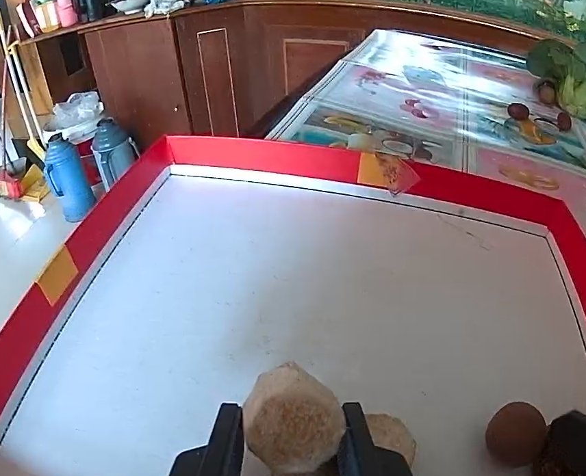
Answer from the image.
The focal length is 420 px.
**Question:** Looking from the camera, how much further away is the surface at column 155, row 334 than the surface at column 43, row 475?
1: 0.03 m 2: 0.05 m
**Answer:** 2

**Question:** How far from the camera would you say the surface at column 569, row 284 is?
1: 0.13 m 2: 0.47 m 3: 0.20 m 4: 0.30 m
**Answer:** 3

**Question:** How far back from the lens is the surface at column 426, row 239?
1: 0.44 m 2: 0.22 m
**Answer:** 2

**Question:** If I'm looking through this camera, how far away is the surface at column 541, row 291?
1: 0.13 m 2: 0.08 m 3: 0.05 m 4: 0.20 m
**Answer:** 4

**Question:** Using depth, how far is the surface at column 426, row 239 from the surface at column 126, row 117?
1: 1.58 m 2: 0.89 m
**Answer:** 1

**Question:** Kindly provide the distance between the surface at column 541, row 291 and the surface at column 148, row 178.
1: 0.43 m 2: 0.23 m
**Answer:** 2

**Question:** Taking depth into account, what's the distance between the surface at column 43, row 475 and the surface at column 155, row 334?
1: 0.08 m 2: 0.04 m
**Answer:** 1

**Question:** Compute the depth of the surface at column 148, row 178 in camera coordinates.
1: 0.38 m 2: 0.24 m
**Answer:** 2

